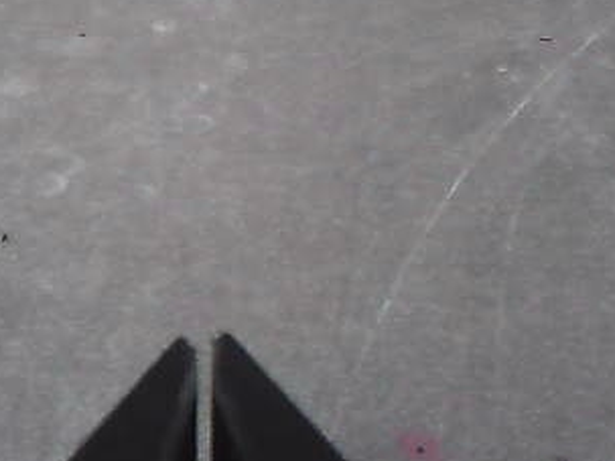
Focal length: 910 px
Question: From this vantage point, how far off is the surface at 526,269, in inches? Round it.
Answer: 13

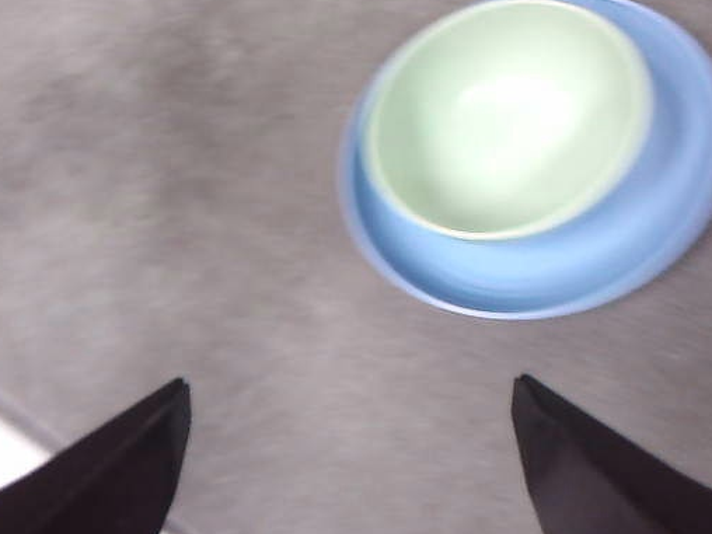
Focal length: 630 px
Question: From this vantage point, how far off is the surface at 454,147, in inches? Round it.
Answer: 15

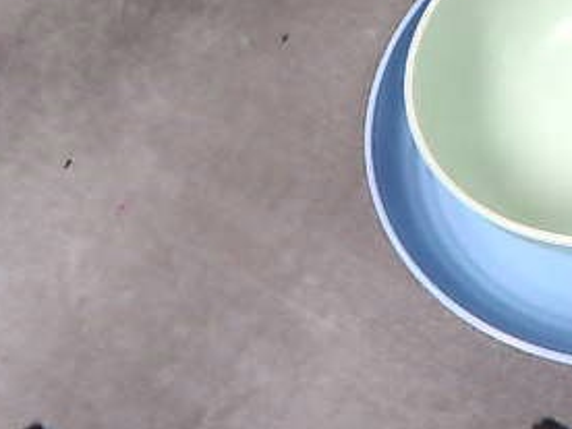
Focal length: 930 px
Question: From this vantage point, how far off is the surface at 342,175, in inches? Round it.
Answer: 16

